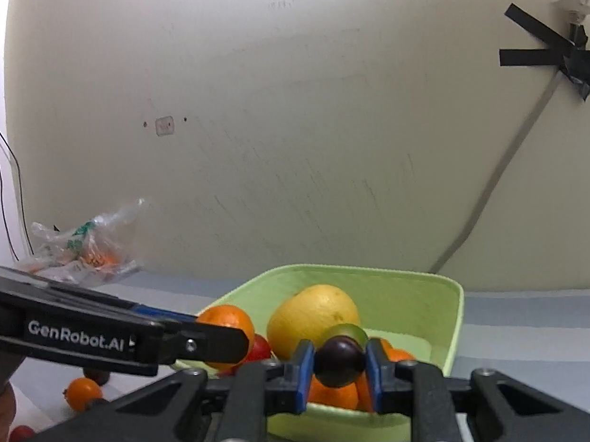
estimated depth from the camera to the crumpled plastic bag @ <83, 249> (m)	0.46
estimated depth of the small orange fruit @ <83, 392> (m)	0.20
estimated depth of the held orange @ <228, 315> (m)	0.19
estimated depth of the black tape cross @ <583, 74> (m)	0.25
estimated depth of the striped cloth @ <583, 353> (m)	0.23
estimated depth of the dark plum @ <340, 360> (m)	0.14
